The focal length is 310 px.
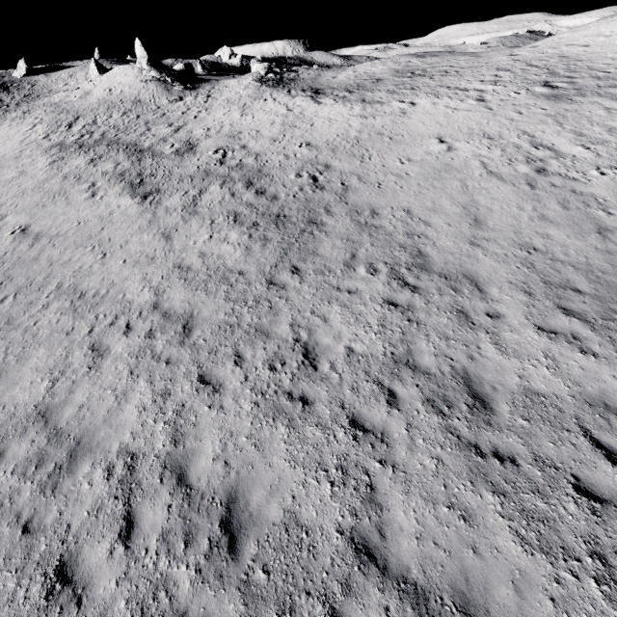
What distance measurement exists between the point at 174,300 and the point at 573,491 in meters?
11.3

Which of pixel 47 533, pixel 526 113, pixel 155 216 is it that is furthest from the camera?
pixel 526 113

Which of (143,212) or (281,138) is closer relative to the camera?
(143,212)

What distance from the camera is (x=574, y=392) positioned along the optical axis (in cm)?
690

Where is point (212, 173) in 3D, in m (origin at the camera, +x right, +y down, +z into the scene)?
(-5.69, -8.03, 18.30)

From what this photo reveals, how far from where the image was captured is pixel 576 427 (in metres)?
6.32

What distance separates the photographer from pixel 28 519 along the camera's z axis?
602 cm

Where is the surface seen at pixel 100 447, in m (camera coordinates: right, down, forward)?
(-4.72, 3.16, 7.01)

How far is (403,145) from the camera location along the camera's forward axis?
18406 millimetres

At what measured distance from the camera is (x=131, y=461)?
6.70 m

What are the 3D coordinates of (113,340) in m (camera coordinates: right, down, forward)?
(-6.04, 1.00, 9.55)

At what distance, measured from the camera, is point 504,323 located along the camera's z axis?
28.0 ft

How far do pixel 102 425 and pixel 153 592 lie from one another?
388cm

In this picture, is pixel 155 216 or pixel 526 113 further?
pixel 526 113

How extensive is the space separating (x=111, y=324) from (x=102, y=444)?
4.38 m

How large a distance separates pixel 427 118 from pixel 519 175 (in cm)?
952

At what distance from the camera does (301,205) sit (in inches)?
571

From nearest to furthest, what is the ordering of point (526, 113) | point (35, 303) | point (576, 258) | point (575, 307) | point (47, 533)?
1. point (47, 533)
2. point (575, 307)
3. point (576, 258)
4. point (35, 303)
5. point (526, 113)

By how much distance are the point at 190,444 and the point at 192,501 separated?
118 centimetres

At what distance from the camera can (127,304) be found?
1081 cm

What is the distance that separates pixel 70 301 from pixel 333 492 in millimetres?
11262

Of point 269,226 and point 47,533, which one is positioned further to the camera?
point 269,226

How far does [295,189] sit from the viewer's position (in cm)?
1574
